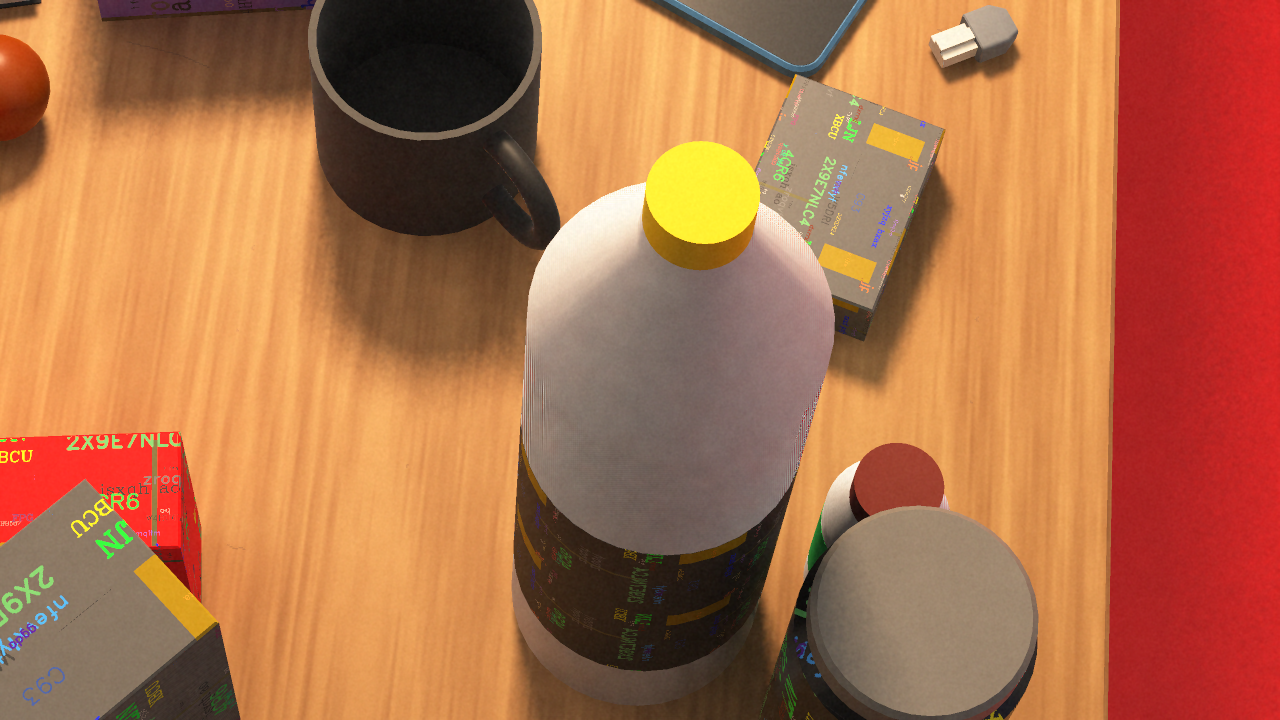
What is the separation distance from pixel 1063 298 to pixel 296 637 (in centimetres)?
31.3

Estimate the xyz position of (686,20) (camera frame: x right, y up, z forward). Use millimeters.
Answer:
(18, 132, 1149)

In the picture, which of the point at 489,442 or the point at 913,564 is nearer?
the point at 913,564

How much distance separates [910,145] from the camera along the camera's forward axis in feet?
3.614

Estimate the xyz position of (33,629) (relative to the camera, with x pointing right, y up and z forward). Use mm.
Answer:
(-179, -79, 872)

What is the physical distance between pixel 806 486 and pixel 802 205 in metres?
0.104

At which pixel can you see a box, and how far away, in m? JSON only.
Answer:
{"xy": [847, 188], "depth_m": 1.093}

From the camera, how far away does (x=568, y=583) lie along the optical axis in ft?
3.103

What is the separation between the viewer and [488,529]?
106.0 centimetres

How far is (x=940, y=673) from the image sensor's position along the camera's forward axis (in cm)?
89.1

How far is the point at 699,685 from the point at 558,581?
0.104m

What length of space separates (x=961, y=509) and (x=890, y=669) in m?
0.191

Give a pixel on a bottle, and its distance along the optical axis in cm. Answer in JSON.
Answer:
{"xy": [662, 426], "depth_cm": 81.7}

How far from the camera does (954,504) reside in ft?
3.524

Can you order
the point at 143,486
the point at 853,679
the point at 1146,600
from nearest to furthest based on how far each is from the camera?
the point at 853,679 < the point at 143,486 < the point at 1146,600

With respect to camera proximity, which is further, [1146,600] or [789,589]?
[1146,600]

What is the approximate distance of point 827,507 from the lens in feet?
3.278

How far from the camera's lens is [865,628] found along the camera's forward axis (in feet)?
2.939

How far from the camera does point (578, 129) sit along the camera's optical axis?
3.697ft
